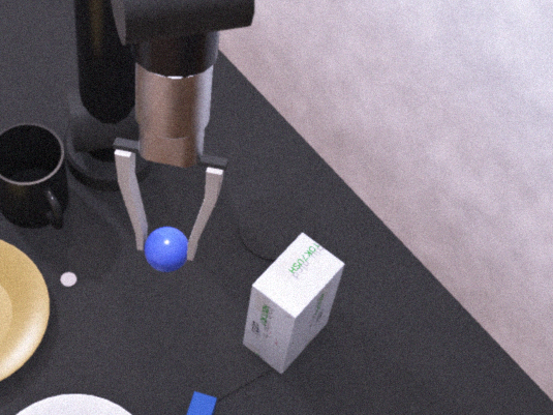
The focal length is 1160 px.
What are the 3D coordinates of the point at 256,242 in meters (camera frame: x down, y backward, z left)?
(0.045, -1.488, 0.025)

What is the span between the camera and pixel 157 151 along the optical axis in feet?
3.28

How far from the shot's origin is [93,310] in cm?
141.8

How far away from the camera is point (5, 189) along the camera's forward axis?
140.5 centimetres

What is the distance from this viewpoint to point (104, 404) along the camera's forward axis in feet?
4.37

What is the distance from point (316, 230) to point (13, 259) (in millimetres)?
387

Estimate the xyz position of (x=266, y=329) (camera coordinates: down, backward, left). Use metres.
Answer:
(0.141, -1.339, 0.012)

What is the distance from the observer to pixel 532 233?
5.265ft

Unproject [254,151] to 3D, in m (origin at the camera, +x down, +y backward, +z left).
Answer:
(-0.075, -1.566, 0.029)

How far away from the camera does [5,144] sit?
56.76 inches

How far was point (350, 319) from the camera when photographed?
1.45 metres

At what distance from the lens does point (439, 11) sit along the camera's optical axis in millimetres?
1513

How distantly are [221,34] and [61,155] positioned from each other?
0.71 metres

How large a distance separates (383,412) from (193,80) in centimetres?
60.2

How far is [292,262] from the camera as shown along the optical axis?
1301mm
